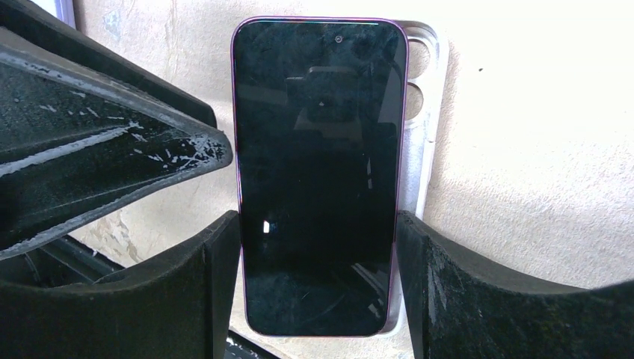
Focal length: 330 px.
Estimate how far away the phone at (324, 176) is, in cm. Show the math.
True size ≈ 7.0 cm
Edge pixels: (237, 176), (399, 176)
Size in the image = 399 − 237 = 162 px
Depth = focal length × true size / size in the image = 330 × 7.0 / 162 = 14.3 cm
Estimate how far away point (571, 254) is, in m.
0.132
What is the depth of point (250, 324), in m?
0.156
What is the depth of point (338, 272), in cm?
15.0
